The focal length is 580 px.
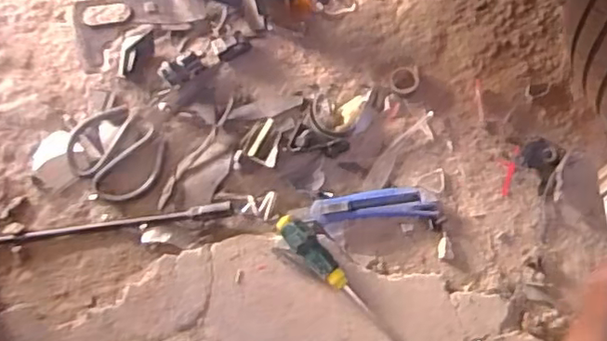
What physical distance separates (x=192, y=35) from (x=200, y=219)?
26.4 cm

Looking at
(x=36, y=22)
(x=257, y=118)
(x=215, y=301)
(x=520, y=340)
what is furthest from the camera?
(x=36, y=22)

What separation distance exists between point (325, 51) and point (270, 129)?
139 millimetres

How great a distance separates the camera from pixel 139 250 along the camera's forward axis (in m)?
0.76

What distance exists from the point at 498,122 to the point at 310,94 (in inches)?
9.89

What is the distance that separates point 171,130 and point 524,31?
491 mm

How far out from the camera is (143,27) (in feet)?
2.79

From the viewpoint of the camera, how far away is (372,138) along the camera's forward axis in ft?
2.47

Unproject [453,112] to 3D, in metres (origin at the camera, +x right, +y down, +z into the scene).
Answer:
(0.201, -0.077, 0.753)

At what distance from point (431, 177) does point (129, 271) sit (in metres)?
0.38

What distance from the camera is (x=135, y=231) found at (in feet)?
2.51

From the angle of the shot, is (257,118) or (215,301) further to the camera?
(257,118)

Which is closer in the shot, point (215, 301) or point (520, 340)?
point (520, 340)

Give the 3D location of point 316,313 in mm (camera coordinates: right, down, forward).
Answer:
(20, 166, 687)

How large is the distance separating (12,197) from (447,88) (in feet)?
1.85

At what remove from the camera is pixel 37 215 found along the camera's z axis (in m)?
0.80

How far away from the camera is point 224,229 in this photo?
753 millimetres

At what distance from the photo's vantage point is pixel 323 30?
82.2 cm

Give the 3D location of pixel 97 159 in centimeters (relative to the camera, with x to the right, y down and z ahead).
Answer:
(-24.4, -1.3, 80.2)

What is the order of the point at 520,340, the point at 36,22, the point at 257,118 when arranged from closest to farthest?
1. the point at 520,340
2. the point at 257,118
3. the point at 36,22

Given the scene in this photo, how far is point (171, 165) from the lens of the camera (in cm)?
79.2

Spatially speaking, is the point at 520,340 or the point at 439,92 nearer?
the point at 520,340

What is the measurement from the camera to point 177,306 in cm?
72.0
